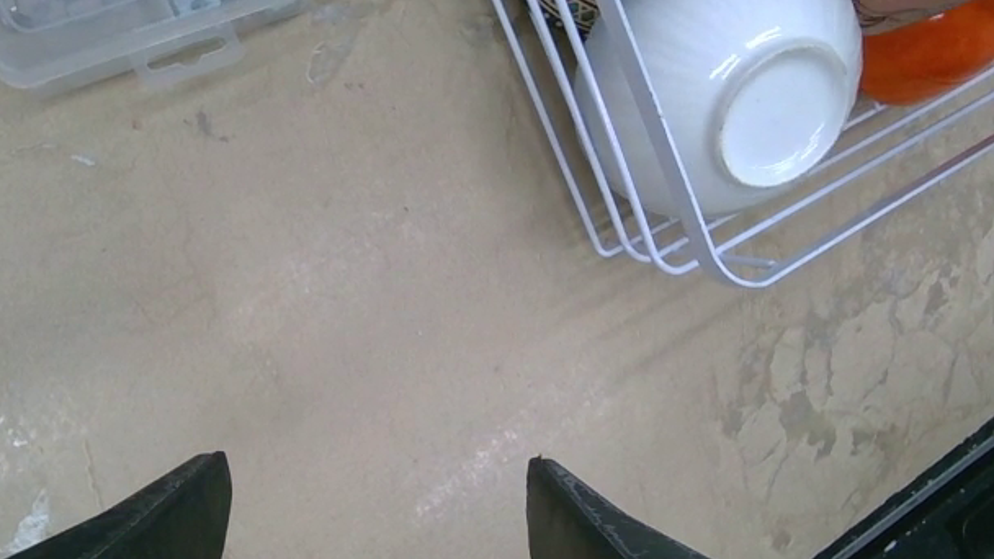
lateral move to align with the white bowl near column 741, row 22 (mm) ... right by 134
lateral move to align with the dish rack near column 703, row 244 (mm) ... right by 116
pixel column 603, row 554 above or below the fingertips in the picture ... below
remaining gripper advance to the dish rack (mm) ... 123
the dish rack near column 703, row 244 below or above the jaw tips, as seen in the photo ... above
